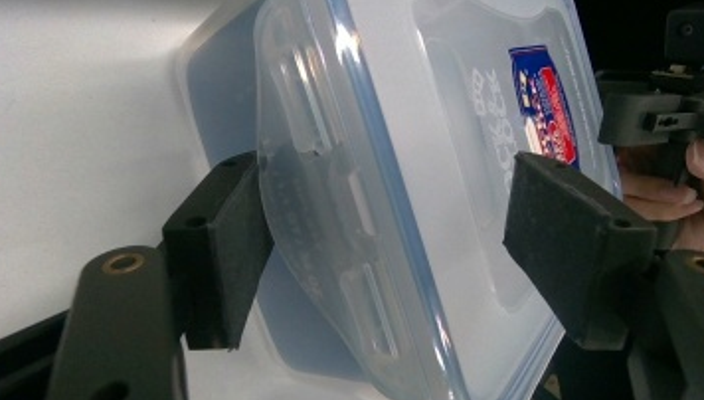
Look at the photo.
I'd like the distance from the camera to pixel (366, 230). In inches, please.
3 inches

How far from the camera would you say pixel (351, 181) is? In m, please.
0.07 meters

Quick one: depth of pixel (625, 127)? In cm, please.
19 centimeters

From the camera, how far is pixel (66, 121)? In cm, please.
10 centimeters

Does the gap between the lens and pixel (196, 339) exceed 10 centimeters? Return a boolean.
false

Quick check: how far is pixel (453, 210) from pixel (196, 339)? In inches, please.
2 inches

